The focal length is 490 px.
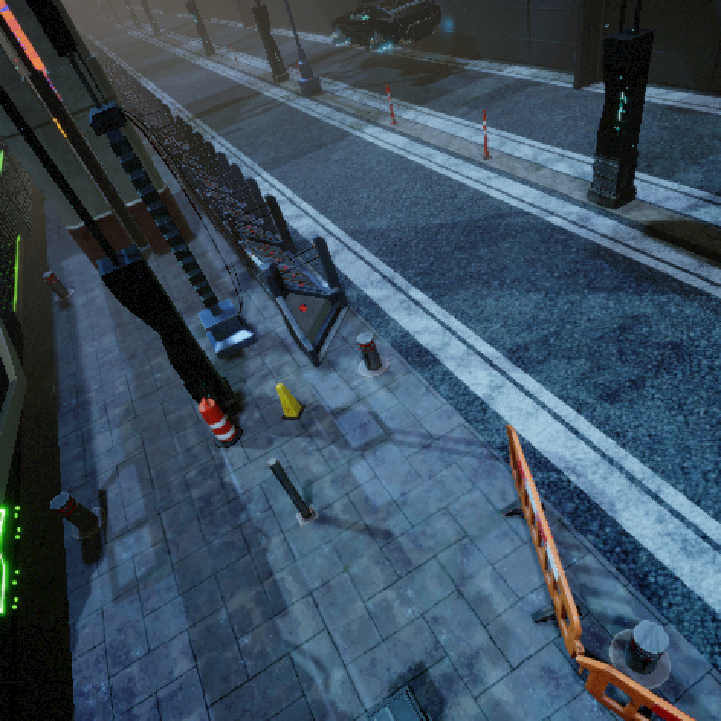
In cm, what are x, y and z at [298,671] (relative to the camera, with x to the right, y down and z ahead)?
(-57, 288, 430)

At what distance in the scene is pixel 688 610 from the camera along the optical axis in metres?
3.81

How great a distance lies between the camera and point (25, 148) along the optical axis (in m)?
9.95

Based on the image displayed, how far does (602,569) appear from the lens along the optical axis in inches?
167

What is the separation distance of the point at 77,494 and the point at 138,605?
7.40 ft

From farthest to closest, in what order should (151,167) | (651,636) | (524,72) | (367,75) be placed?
(367,75) → (524,72) → (151,167) → (651,636)

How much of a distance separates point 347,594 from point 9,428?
227 inches

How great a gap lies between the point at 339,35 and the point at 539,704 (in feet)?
73.0

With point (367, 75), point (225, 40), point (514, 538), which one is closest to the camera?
point (514, 538)

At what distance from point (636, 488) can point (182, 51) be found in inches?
1560

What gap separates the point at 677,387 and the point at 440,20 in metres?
16.6

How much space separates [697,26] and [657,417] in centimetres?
1034

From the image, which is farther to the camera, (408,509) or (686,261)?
(686,261)

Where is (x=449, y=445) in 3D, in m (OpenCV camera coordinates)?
(1.09, 1.04, 5.76)

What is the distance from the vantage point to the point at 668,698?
3406mm

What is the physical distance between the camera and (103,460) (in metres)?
7.16

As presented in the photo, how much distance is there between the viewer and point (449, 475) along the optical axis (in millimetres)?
5442

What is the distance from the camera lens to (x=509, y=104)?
13605mm

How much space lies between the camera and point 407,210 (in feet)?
34.6

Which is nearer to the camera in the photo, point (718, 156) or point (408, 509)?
point (408, 509)

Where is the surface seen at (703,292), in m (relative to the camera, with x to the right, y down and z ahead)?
(4.74, -0.92, 6.56)

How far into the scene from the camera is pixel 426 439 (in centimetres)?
592

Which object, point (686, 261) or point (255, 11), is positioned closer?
point (686, 261)
